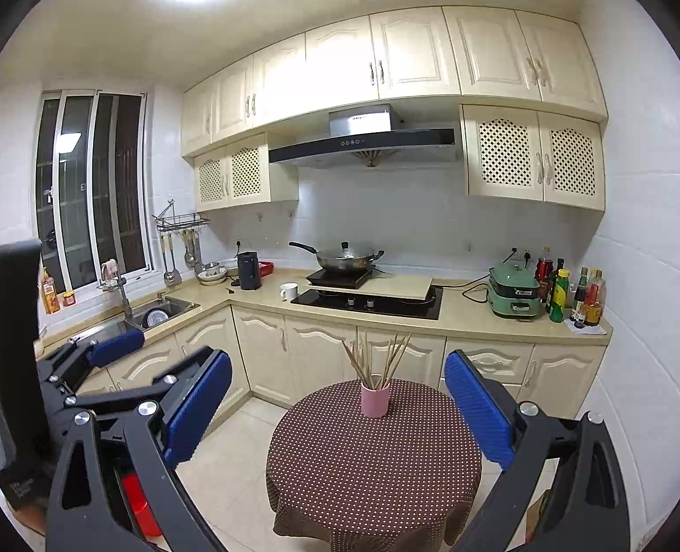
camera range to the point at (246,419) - 1.51 m
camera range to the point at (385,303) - 1.29 m
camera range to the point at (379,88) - 0.98 m
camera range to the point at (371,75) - 0.97 m
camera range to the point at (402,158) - 1.43 m
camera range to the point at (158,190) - 1.48 m
